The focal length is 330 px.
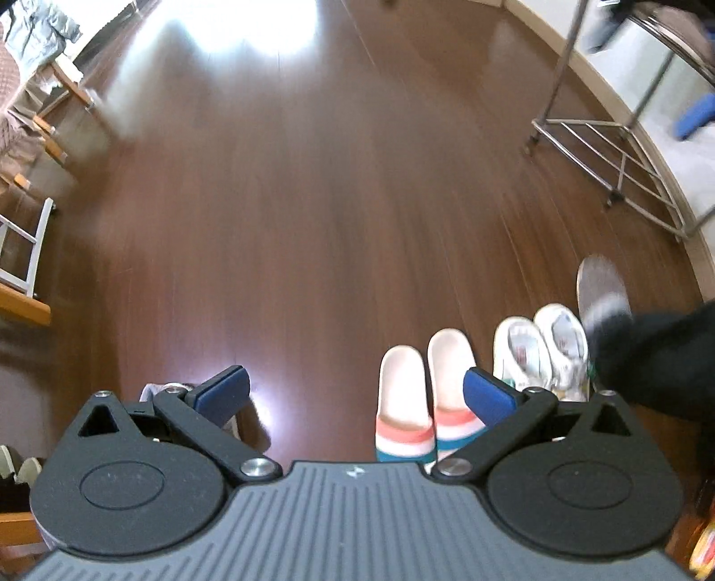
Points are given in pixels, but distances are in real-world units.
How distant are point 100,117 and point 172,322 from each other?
113.2 cm

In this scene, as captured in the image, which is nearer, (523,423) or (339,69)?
(523,423)

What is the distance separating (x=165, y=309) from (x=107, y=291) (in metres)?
0.224

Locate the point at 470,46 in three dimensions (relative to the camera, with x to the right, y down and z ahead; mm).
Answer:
(375, -814, 835)

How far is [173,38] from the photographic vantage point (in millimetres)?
1095

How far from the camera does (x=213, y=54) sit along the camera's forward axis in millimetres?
951

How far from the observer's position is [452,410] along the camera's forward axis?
497mm

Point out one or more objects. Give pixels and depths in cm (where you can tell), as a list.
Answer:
- metal rack [617, 160]: 64.9 cm
- grey slipper [601, 285]

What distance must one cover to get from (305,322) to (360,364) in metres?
0.126

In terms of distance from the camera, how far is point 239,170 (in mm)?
727

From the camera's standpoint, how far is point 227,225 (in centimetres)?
68.2

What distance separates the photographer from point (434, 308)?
0.586 metres

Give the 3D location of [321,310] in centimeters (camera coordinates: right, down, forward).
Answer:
(-6.6, 3.3, 60.5)

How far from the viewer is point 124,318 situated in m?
0.643

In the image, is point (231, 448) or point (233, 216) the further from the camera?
point (233, 216)

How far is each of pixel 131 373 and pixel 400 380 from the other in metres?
0.578

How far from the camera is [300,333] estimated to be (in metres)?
0.596

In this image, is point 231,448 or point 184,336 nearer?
point 231,448
